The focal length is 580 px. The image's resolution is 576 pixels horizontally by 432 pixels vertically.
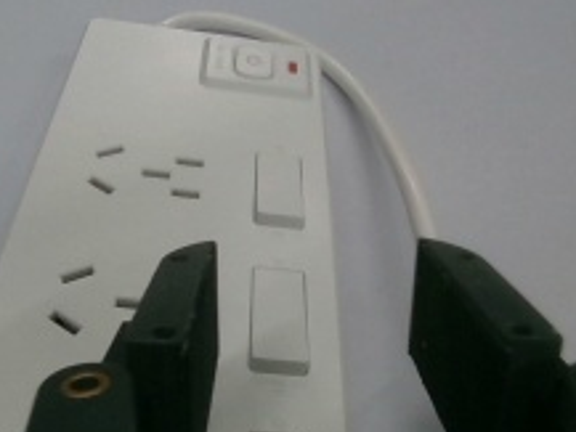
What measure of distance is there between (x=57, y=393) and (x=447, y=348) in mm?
57

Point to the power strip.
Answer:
(226,242)

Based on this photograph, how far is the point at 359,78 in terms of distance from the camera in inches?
10.11

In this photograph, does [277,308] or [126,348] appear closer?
[126,348]

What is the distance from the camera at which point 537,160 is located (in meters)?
0.242

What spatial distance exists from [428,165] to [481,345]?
15.5 cm

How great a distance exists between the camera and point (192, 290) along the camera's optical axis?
0.271 feet

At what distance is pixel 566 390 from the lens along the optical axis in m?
0.069

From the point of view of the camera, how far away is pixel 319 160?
18.0 cm

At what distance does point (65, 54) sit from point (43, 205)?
0.354 feet

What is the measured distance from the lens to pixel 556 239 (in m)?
0.212

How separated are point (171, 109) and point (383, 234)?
0.267ft

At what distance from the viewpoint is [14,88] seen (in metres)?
0.212

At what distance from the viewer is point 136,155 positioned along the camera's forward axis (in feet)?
0.544

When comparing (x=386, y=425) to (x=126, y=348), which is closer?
(x=126, y=348)

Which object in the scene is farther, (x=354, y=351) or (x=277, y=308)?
(x=354, y=351)

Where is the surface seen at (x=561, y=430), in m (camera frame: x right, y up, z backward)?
(0.033, -0.026, -0.069)

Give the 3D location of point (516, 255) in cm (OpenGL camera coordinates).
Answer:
(7.8, -1.4, -20.2)
